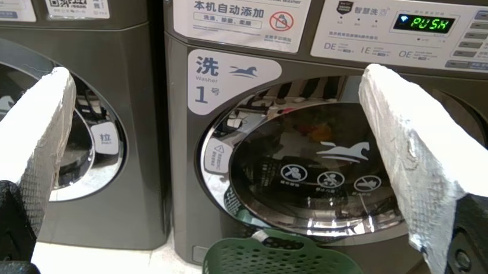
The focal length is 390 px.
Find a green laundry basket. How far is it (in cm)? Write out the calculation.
Pixel: (280, 266)
Edges: (202, 263), (357, 263)
Span in the image = 357 − 202 = 155 px
Physical span ≈ 36.7 cm
Depth = focal length × physical span ÷ span in the image = 390 × 36.7 ÷ 155 = 92.3 cm
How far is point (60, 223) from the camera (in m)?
1.134
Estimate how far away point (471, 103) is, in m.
0.603
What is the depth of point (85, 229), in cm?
114.3
